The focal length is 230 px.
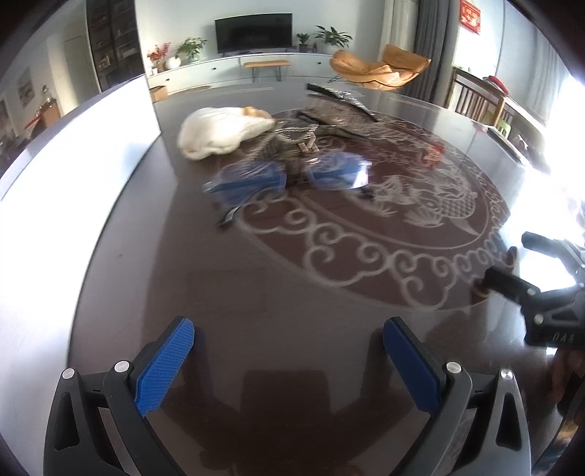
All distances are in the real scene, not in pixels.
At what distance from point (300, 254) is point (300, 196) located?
0.162 feet

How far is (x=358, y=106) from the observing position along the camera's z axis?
0.18m

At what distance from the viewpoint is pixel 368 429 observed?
77mm

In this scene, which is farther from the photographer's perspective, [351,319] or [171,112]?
[171,112]

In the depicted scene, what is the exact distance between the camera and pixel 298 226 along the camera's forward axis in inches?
5.66

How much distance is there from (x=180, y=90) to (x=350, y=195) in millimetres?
2817

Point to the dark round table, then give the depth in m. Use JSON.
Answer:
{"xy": [256, 278], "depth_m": 0.123}

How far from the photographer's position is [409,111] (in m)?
0.33

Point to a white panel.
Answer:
[73, 154]

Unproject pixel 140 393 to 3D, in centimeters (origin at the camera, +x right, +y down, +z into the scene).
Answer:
(-4.8, 4.7, 5.2)

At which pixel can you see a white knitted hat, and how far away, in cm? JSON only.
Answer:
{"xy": [219, 134], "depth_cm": 16.9}

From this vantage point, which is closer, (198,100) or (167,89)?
(198,100)

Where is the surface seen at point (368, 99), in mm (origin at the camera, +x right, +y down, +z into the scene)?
(161, -299, 347)

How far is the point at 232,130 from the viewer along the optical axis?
17.7cm

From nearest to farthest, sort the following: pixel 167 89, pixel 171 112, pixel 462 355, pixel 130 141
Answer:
pixel 462 355 → pixel 130 141 → pixel 171 112 → pixel 167 89

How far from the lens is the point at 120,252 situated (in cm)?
13.4

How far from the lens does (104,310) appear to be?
0.11m

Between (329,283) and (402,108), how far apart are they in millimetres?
414

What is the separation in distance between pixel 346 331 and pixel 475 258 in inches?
4.90

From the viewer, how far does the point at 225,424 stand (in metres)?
0.08
